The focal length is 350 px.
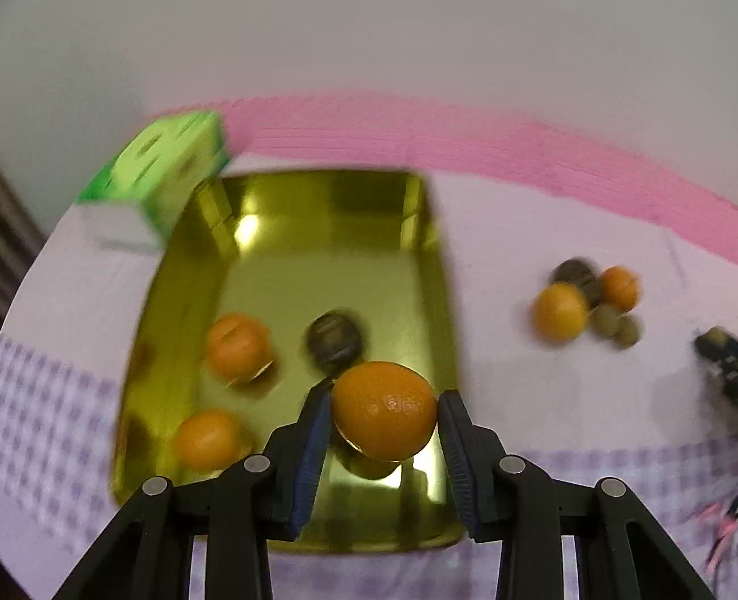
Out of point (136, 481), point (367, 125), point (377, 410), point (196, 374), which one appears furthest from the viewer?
point (367, 125)

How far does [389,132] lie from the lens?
354mm

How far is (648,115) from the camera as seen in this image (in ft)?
1.022

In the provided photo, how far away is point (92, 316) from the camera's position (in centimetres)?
22.4

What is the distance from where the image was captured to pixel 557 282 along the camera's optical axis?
0.774ft

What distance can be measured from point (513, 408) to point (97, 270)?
14.10 inches

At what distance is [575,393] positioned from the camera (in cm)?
19.9

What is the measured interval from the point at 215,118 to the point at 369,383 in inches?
11.77

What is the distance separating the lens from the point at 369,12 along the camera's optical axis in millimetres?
299

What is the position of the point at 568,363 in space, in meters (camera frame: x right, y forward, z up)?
(0.138, 0.211, -0.044)

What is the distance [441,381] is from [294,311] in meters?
0.106

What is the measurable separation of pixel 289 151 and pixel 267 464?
1.085ft

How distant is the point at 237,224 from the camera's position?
0.893 ft

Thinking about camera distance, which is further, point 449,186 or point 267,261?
point 449,186

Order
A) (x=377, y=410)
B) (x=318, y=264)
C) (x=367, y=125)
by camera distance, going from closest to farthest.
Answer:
(x=377, y=410) < (x=318, y=264) < (x=367, y=125)

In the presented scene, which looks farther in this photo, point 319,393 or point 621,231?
point 621,231

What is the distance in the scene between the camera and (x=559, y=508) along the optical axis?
61 mm

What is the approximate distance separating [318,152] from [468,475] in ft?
1.094

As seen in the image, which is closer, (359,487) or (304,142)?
(359,487)

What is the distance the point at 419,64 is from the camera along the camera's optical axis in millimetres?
348

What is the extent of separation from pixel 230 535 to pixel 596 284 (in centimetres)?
26.9

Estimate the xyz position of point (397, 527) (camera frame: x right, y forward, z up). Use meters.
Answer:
(0.014, 0.159, -0.122)

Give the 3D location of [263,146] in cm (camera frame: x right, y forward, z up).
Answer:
(-11.6, 34.1, 16.7)
